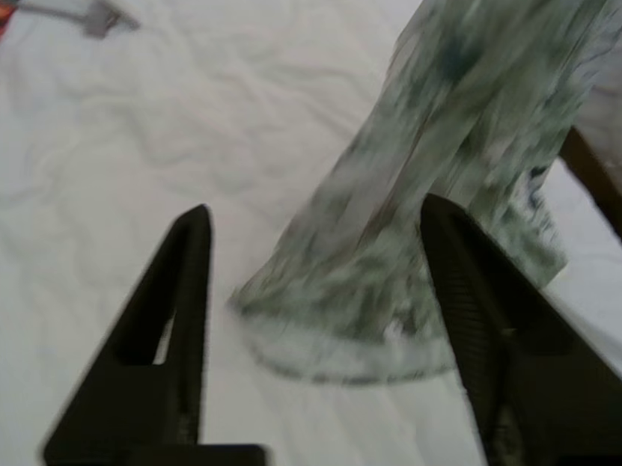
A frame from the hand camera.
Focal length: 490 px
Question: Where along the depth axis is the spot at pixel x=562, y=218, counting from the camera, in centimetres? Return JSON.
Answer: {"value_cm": 68.6}

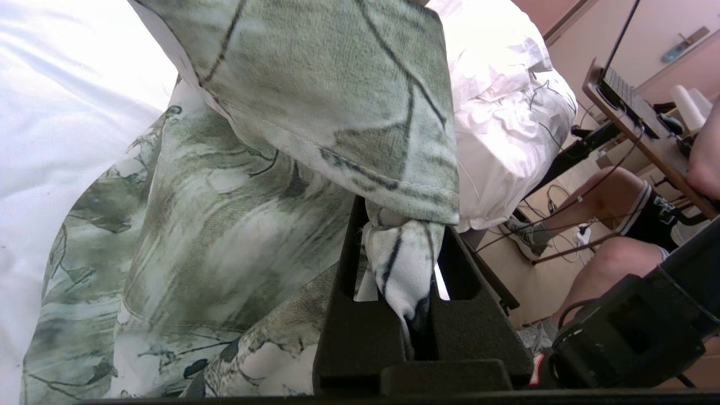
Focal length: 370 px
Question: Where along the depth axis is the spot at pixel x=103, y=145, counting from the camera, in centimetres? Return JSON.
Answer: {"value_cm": 36.5}

